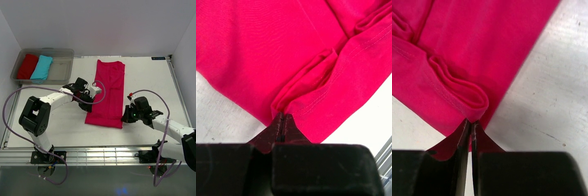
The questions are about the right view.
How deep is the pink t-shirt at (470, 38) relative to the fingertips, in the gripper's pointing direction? Looks like 65 millimetres.
